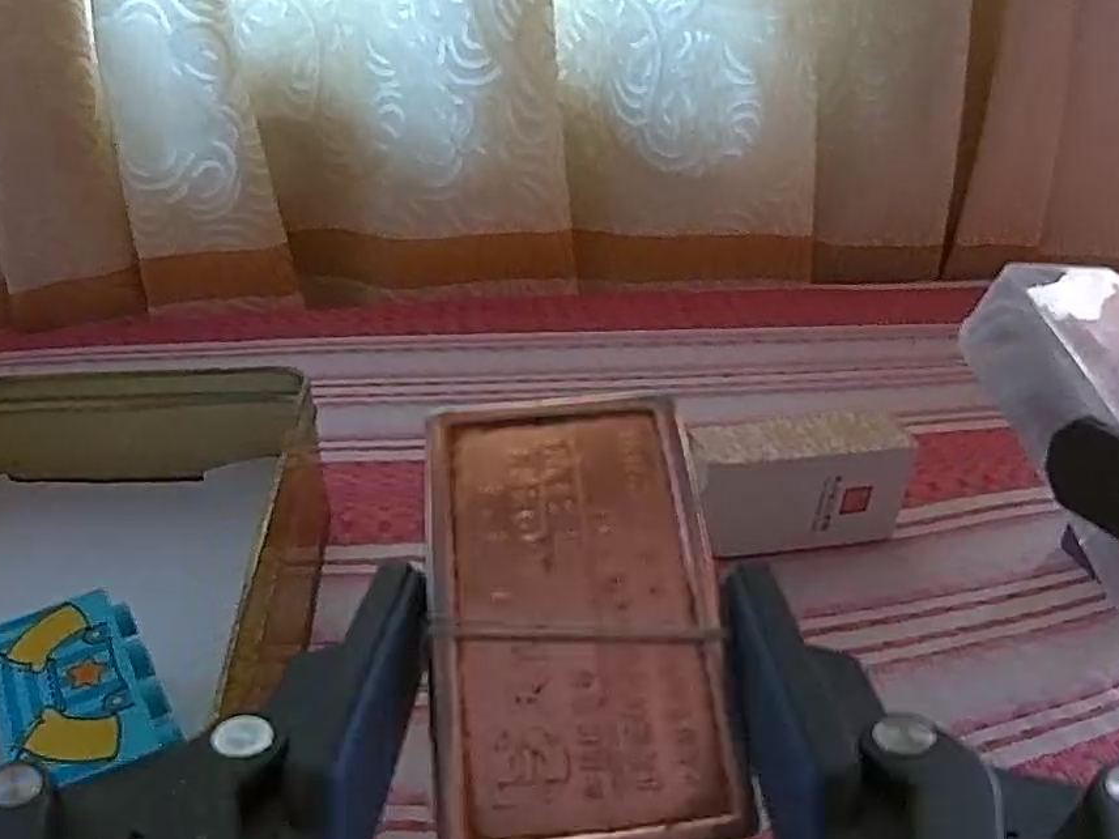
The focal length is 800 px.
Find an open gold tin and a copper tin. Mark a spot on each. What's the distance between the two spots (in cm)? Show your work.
Open gold tin: pixel (126, 391), depth ≈ 26.2 cm
Copper tin: pixel (583, 639), depth ≈ 10.6 cm
Offset in the image plane ≈ 16.9 cm
Depth offset = 26.2 − 10.6 = 15.6 cm
Distance = √(offset in the image plane² + depth offset²) = √(16.9² + 15.6²) = 23.0 cm
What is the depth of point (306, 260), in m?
0.46
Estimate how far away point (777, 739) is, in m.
0.09
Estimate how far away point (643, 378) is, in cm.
38.1
